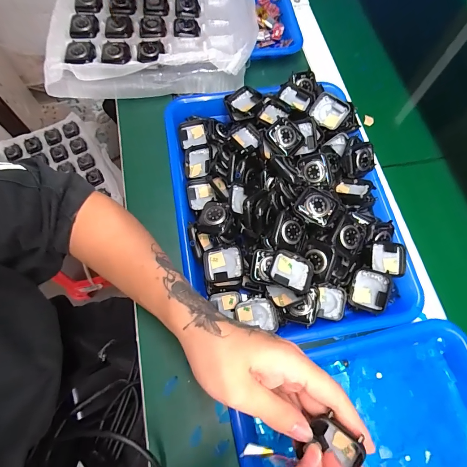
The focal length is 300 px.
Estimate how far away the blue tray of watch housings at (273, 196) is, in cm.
35.1
